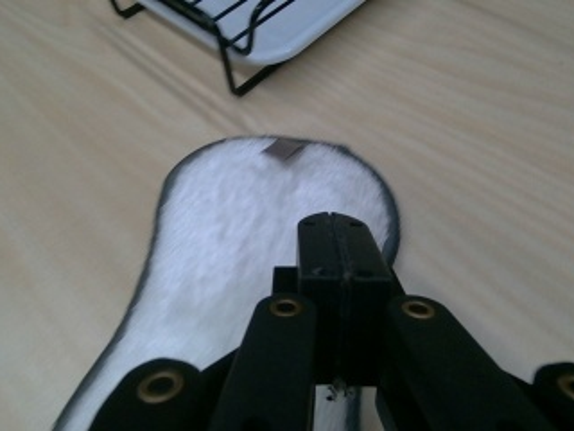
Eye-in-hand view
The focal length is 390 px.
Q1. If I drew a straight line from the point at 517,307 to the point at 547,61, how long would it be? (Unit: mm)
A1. about 139 millimeters

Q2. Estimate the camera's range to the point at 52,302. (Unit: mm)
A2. about 159 millimeters

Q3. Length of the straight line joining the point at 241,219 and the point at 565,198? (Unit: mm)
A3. about 139 millimeters

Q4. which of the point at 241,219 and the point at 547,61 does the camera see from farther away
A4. the point at 547,61

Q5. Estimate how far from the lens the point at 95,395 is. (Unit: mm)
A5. about 141 millimeters

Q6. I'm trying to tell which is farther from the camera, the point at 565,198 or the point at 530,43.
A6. the point at 530,43

